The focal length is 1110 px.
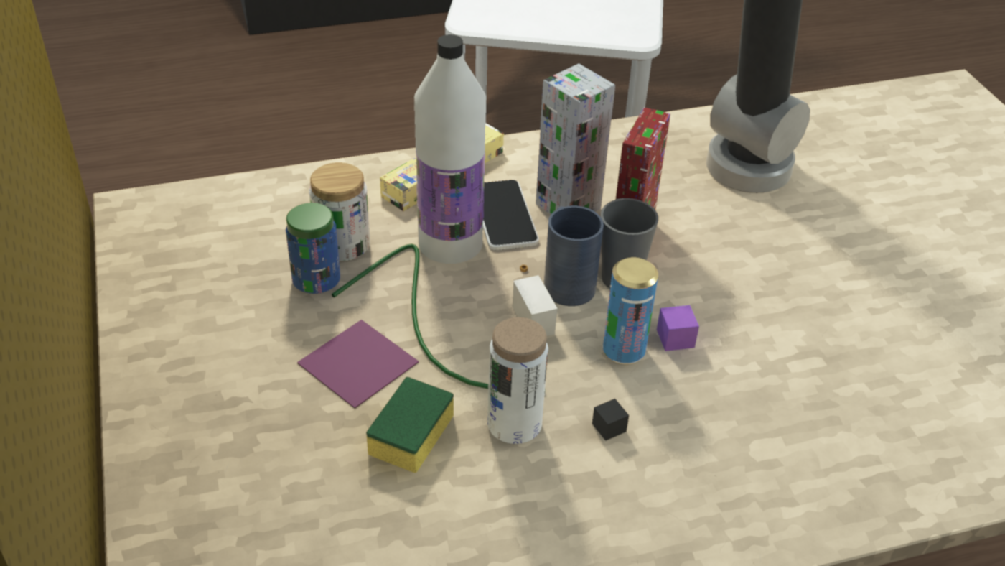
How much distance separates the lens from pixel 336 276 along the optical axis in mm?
1431

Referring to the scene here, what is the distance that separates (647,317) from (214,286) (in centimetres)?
55.9

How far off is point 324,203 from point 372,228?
0.132m

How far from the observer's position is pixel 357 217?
4.721 ft

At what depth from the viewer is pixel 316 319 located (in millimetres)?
1399

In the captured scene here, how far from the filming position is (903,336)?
1410 mm

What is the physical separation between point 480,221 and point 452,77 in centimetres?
22.6

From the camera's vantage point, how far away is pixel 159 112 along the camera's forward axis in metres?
2.795

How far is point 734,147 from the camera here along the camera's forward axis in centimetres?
161.9

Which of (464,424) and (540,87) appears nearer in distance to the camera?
(464,424)

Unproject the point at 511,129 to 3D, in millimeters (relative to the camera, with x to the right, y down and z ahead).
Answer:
(23, -385, 2786)

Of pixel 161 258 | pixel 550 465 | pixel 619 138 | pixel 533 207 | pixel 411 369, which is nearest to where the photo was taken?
pixel 550 465

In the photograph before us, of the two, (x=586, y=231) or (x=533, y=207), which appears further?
(x=533, y=207)

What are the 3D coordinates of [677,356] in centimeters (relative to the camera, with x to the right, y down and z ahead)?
(21.6, 9.1, 137.1)

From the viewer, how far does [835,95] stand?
5.982 feet

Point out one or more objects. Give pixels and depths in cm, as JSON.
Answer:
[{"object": "sponge", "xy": [410, 424], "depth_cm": 122.6}, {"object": "block", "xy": [535, 303], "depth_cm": 136.9}]

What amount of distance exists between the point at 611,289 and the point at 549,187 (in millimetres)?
290

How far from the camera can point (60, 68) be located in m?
2.931
